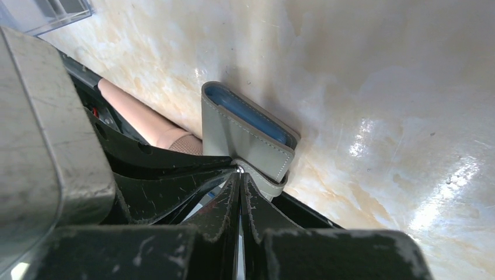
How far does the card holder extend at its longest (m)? 0.071 metres
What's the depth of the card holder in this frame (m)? 0.162 metres
